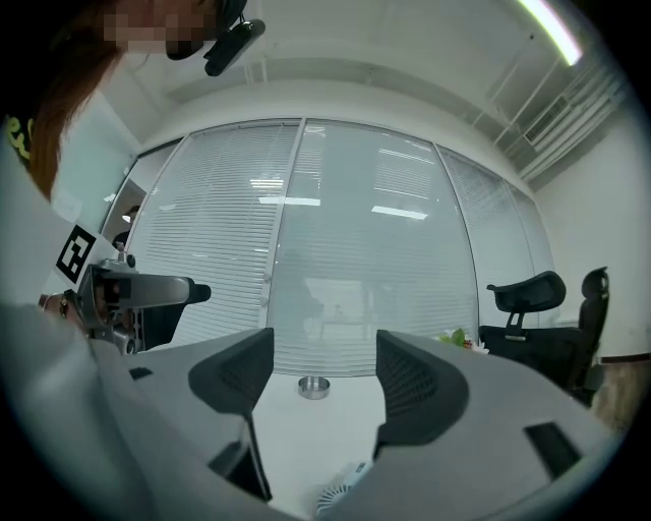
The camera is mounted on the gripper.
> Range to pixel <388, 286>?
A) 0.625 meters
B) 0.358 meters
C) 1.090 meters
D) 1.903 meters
A
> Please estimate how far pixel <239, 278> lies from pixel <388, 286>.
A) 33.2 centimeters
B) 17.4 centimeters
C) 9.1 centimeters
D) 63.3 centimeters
D
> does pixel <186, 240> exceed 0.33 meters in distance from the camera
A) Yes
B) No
A
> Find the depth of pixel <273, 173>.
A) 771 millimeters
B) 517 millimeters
A
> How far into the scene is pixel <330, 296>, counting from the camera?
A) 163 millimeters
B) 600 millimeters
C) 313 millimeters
B
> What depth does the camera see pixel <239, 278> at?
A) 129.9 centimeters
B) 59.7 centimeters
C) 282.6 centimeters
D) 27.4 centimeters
B
